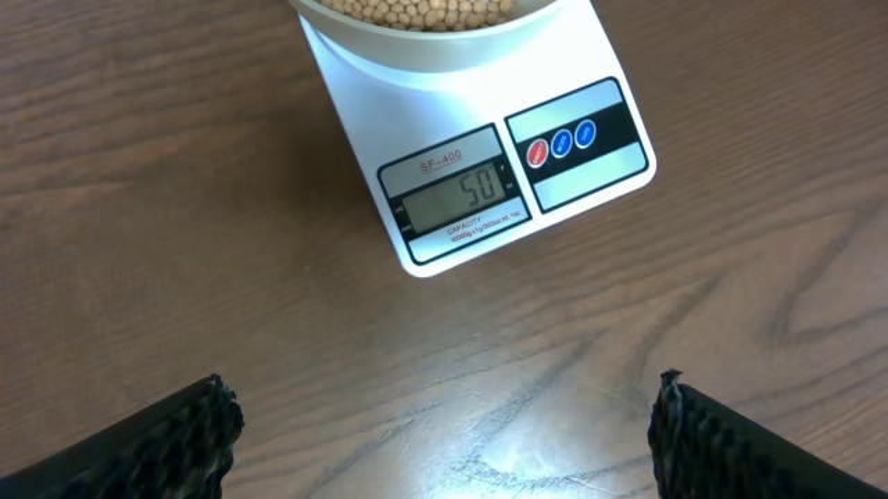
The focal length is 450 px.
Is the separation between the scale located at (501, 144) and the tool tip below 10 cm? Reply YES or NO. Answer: NO.
